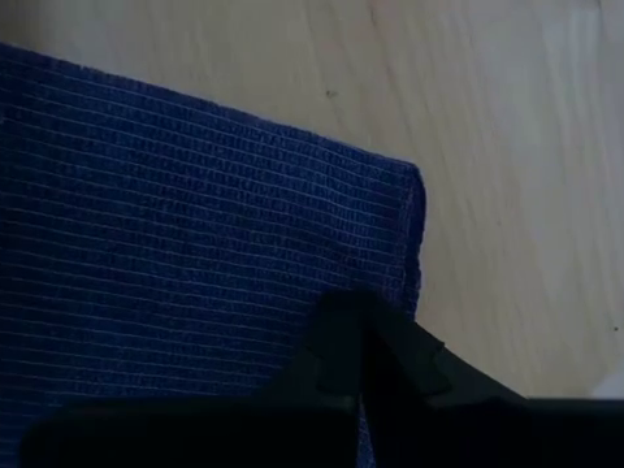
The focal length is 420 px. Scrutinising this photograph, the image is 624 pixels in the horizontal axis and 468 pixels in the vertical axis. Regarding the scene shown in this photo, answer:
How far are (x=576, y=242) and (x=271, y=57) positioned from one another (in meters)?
0.095

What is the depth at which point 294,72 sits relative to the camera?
88 mm

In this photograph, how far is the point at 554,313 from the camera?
116 mm

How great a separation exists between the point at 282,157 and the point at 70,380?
0.063 m

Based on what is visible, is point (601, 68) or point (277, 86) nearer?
point (277, 86)

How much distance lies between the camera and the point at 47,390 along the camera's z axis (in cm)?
8.4

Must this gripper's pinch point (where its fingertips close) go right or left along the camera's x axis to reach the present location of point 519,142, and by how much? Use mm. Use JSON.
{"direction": "right", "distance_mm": 40}

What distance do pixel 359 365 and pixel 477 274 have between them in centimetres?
5.5

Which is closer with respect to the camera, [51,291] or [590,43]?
[51,291]

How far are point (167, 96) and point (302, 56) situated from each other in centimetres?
2.9

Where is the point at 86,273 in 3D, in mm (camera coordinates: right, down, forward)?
(-45, 8, 83)

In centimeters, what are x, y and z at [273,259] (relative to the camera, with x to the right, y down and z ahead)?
(-0.8, 0.6, 9.4)

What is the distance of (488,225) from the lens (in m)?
0.106

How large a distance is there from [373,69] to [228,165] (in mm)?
38

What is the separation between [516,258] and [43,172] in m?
0.110

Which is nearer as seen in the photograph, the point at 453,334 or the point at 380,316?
the point at 380,316

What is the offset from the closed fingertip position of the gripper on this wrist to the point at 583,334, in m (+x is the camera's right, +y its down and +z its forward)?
(0.067, 0.010, 0.011)

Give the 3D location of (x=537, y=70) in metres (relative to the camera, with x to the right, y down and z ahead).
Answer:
(0.056, -0.041, 0.104)

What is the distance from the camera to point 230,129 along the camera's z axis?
8.7 cm

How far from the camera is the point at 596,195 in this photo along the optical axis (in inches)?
4.49

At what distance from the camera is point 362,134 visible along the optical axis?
94mm

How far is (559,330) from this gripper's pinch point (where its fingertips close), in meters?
0.059

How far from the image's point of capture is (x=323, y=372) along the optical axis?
2.49 inches

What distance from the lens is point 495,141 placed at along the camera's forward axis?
10.3 centimetres
